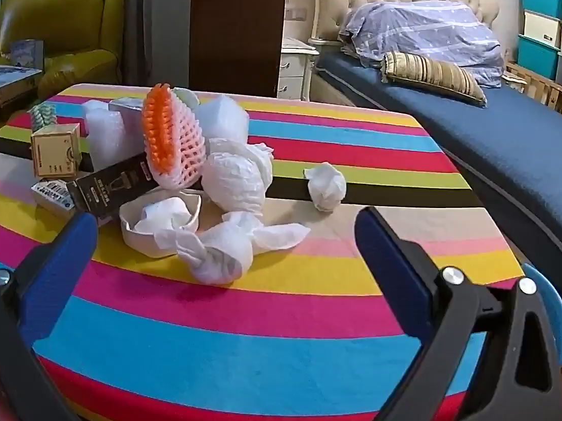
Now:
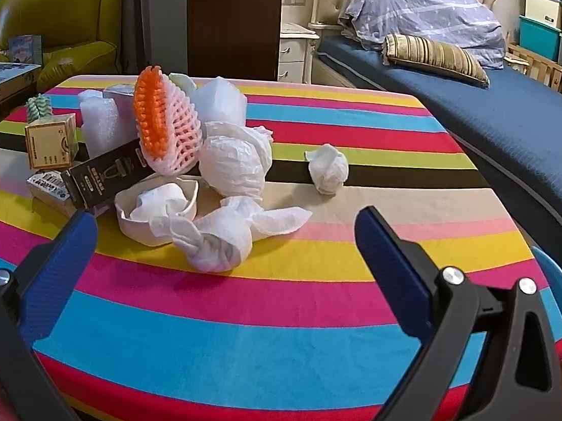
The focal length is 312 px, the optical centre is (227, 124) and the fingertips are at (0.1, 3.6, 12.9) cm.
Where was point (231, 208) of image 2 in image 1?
[233, 223]
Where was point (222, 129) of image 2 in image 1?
[226, 146]
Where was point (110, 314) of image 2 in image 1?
[113, 322]
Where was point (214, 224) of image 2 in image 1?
[218, 238]
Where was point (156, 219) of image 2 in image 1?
[161, 232]
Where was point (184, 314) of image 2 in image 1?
[186, 323]
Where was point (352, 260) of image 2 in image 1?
[349, 274]
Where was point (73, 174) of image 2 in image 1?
[79, 185]
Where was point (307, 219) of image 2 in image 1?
[306, 235]
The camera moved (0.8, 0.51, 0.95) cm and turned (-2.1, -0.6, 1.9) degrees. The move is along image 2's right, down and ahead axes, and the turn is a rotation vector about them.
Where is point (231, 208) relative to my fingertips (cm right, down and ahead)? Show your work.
Same point in image 1: (233, 223)
Lens distortion: small
With the camera's turn undone = (233, 223) rotated by (2.1, 0.6, -1.9) degrees = (239, 210)
Parallax in x = 239 - 231 = 8 px, too small to triangulate
Estimated depth: about 24.9 cm
Right of the camera: about 0.4 cm
Down from the camera: about 6.9 cm
From the fingertips = (right, down, depth) - fingertips = (0.4, 6.9, 24.9) - (0.1, 3.6, 12.9) = (0.3, 3.3, 12.0) cm
Between the fingers? no
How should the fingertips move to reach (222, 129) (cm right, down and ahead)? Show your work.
Same point in image 1: (226, 146)
Lens distortion: small
With the camera's turn undone = (226, 146) rotated by (2.1, 0.6, -1.9) degrees = (230, 135)
Parallax in x = 230 - 222 = 8 px, too small to triangulate
Estimated depth: about 31.0 cm
Right of the camera = (x - centre x) * depth / focal length = (222 - 227) * 31.0 / 312 = -0.5 cm
Down from the camera = (y - centre y) * depth / focal length = (129 - 124) * 31.0 / 312 = 0.5 cm
From the fingertips = (right, down, depth) - fingertips = (-0.5, 0.5, 31.0) - (0.1, 3.6, 12.9) = (-0.6, -3.1, 18.1) cm
Between the fingers? no
